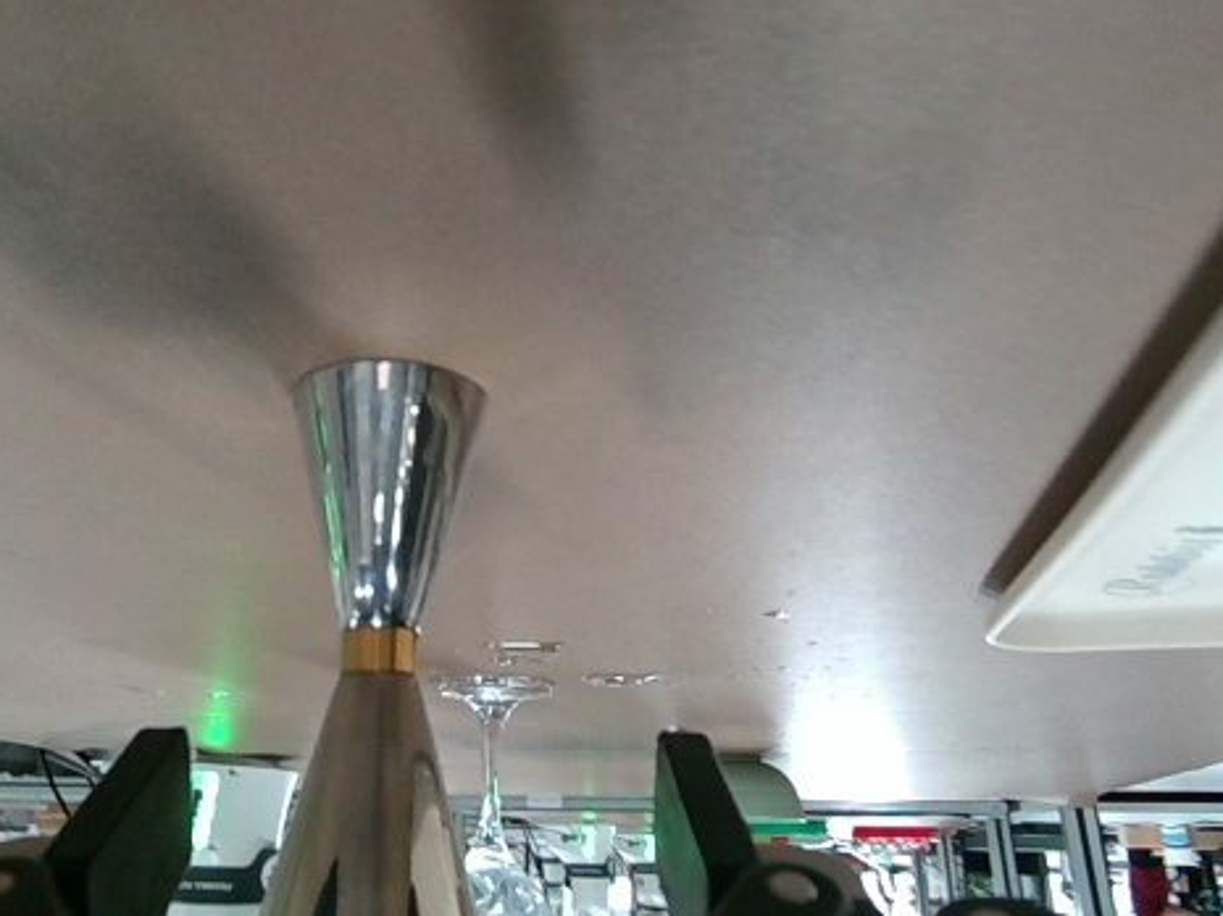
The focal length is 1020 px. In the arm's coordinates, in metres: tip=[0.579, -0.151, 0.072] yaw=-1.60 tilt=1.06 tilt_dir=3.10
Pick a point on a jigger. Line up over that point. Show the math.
Jigger: at (385, 651)
Going straight down, the gripper lands at: (420, 792)
Offset right in the picture ≈ -0.008 m
Offset up in the picture ≈ -0.013 m, ignoring height (the point only appears above the landing spot because of the viewpoint)
Picture right, in the arm's axes = (cos(yaw), sin(yaw)) = (cos(-1.60), sin(-1.60)) = (-0.029, -1.000)
Picture up, in the arm's axes = (-sin(yaw), cos(yaw)) = (1.000, -0.029)
Move = offset right × picture right + offset up × picture up = -0.008 × (-0.029, -1.000) + (-0.013) × (1.000, -0.029) = (-0.013, 0.008) m
Target = tip + move = (0.579, -0.151) + (-0.013, 0.008) = (0.566, -0.143) m
Length of the move = √((-0.013)² + 0.008²) = 0.015 m
Lined up before moving (within 0.02 m)? 0.015 < 0.02, so yes
